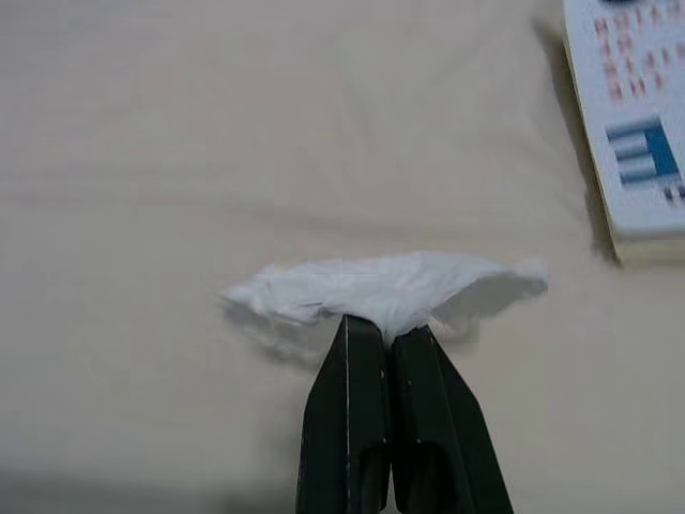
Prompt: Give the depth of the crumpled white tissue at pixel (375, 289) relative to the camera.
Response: Its depth is about 0.105 m.

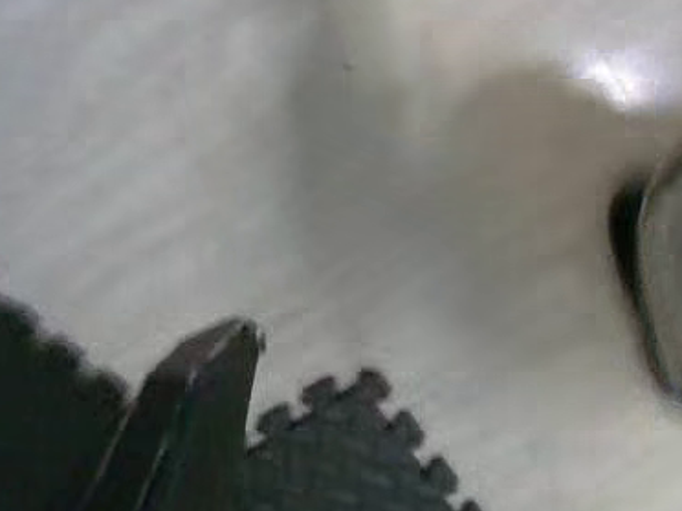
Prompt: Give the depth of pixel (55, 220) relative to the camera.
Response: Its depth is about 0.675 m.

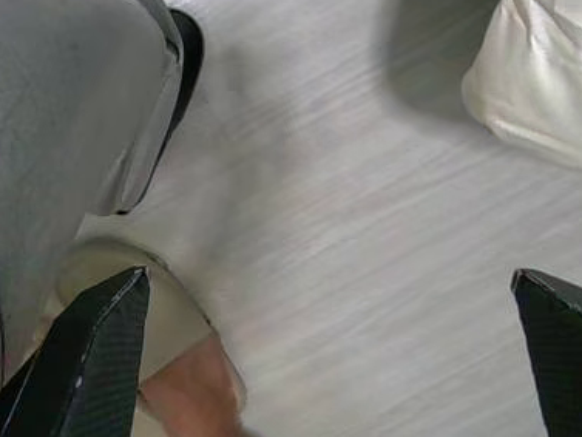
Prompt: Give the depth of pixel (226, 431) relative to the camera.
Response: Its depth is about 0.607 m.

